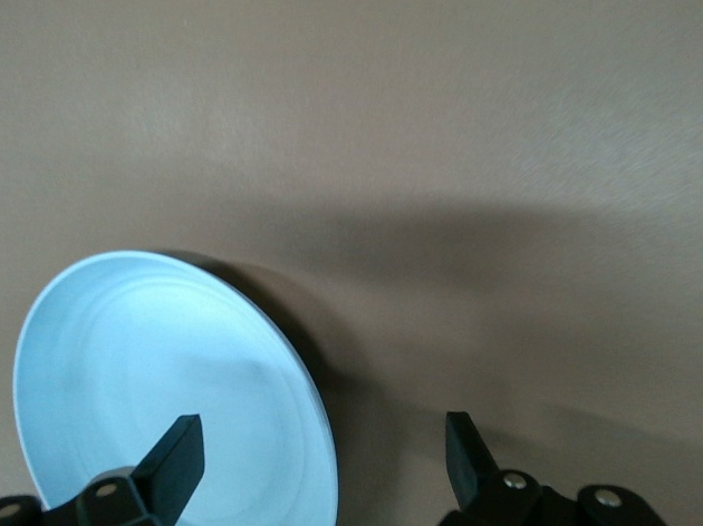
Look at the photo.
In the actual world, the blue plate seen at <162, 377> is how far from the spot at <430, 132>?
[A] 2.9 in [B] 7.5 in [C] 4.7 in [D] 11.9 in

[B]

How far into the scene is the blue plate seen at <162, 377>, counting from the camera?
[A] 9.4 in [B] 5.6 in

[A]

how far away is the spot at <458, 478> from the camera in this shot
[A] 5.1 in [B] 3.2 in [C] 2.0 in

[A]

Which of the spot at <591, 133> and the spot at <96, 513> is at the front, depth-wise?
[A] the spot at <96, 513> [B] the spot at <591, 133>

[A]

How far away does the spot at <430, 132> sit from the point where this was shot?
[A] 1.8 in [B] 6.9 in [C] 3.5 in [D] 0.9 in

[B]

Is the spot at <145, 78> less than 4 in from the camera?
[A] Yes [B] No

[B]

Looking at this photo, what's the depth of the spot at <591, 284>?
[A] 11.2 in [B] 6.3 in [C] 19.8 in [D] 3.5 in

[B]

